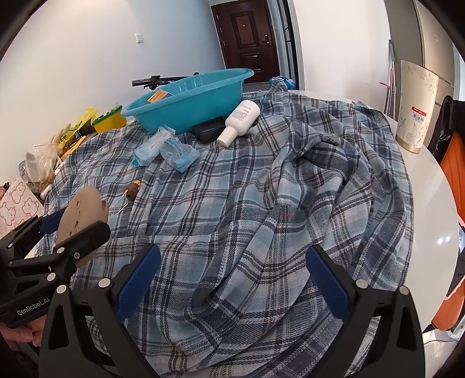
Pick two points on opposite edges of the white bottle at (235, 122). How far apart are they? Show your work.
Physical size ≈ 3.7 cm
Opposite edges: (228, 116), (246, 131)
Apparent size = √((246 - 228)² + (131 - 116)²) = 23 px
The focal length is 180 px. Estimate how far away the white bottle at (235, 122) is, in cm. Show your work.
Depth = focal length × physical size / apparent size = 180 × 3.7 / 23 = 29.0 cm
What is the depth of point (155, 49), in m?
1.135
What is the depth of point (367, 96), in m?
1.137
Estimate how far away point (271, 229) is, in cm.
14.6
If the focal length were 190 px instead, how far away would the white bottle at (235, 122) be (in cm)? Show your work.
Depth = focal length × physical size / apparent size = 190 × 3.7 / 23 = 30.6 cm
